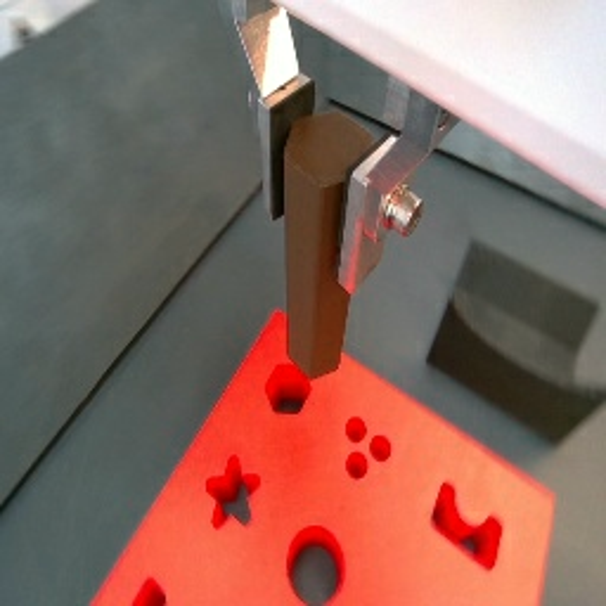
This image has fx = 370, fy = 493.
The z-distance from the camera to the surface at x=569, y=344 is 34.9 cm.
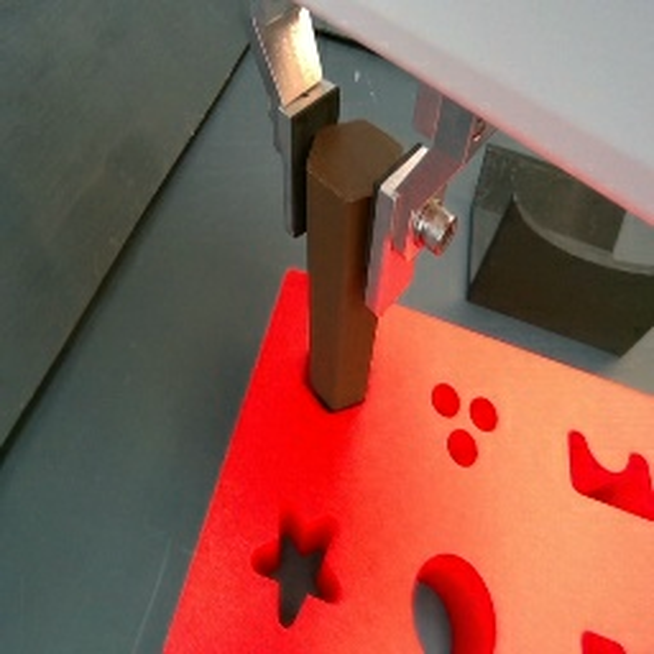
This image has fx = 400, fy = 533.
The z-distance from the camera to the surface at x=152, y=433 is 23.7 cm.
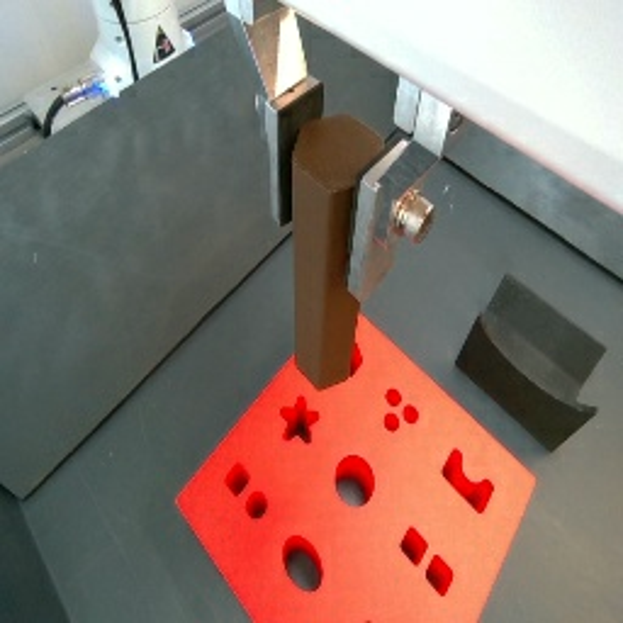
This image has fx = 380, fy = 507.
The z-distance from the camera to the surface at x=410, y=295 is 49.6 cm.
